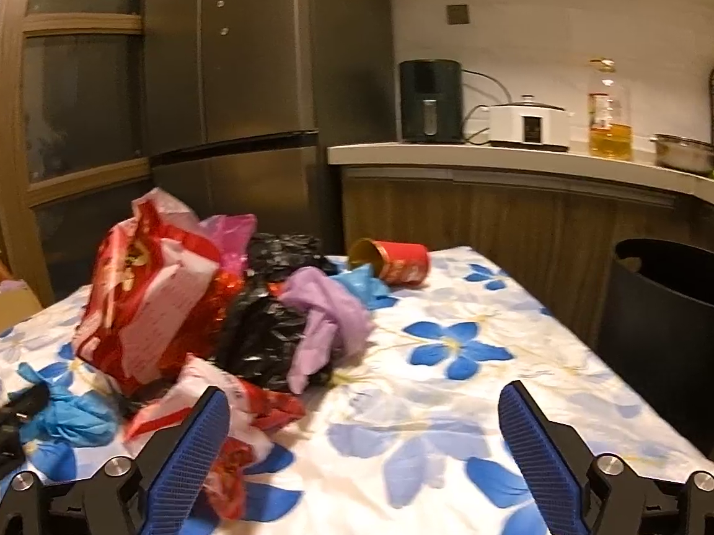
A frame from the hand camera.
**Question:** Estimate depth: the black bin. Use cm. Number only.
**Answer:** 23.0

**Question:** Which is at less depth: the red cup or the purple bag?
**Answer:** purple bag

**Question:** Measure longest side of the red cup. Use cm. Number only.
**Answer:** 10.3

